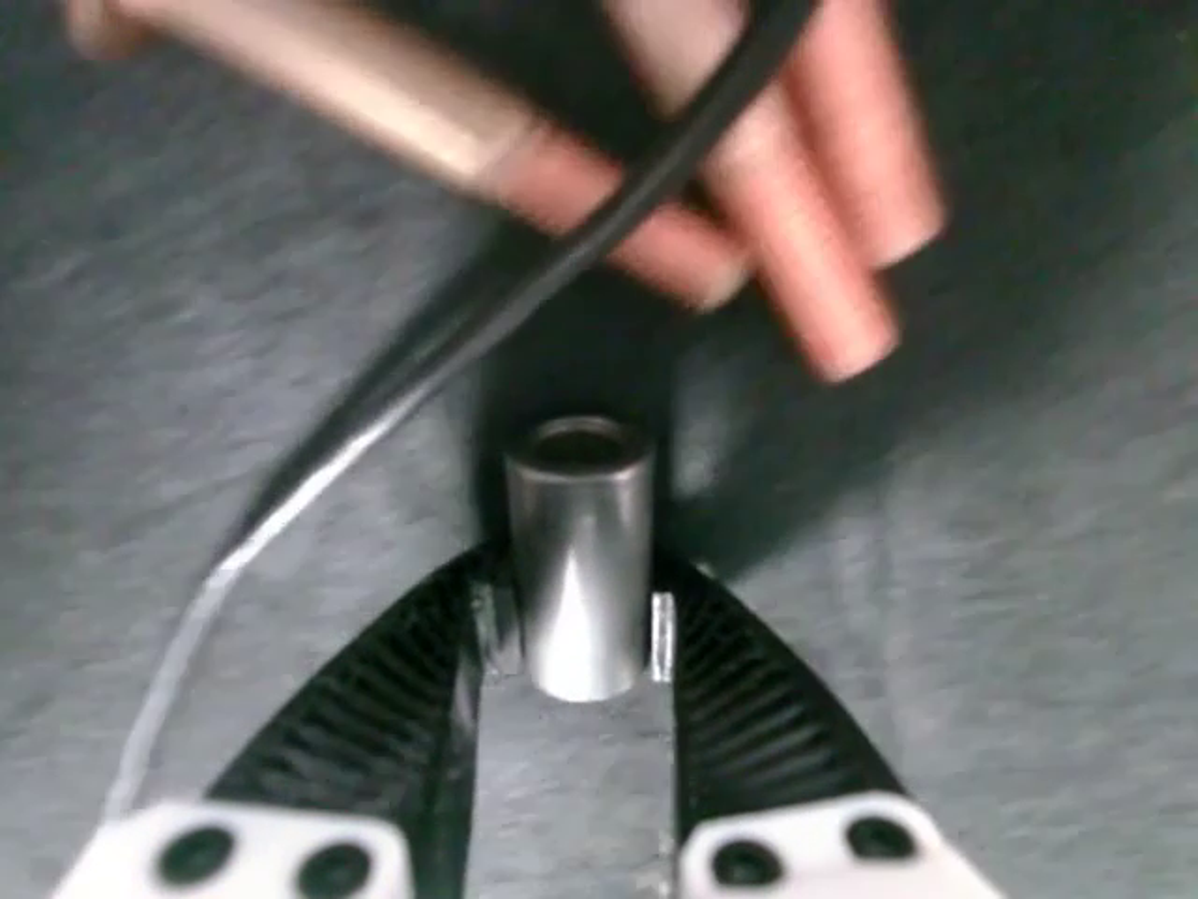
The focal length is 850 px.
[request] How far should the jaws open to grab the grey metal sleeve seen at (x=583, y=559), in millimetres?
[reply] 19 millimetres
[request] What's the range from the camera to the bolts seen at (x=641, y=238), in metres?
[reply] 0.104 metres
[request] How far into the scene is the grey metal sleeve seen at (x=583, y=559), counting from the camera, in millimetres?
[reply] 110 millimetres
